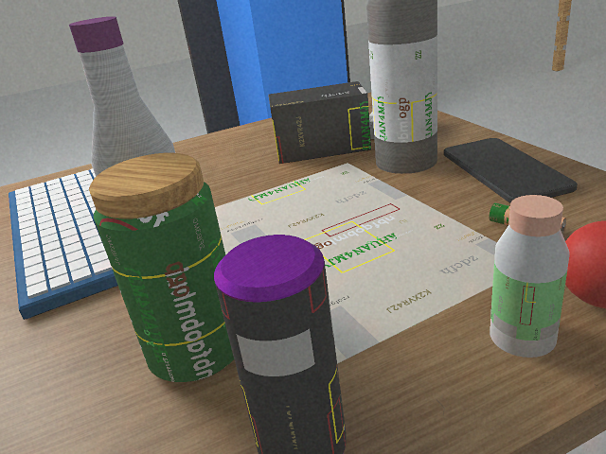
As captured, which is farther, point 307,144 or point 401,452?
point 307,144

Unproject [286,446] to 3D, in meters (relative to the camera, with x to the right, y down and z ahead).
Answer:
(-0.009, 0.116, 0.278)

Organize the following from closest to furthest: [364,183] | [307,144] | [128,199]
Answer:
[128,199] → [364,183] → [307,144]

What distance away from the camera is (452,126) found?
74.7cm

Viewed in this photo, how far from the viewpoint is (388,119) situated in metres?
0.604

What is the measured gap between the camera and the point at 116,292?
0.485m

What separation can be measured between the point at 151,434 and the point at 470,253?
0.979 ft

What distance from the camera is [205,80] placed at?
2375mm

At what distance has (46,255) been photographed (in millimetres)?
526

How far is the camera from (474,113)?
2.558m

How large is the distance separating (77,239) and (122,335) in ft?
0.541

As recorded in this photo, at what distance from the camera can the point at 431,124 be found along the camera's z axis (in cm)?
60.8

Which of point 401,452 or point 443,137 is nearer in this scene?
point 401,452

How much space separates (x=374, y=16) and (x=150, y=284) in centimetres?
38.7

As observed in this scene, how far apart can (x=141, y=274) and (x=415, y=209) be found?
0.316 meters

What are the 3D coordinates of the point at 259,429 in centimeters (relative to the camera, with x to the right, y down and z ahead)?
(-2.3, 10.8, 28.1)

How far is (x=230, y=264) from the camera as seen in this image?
251 mm
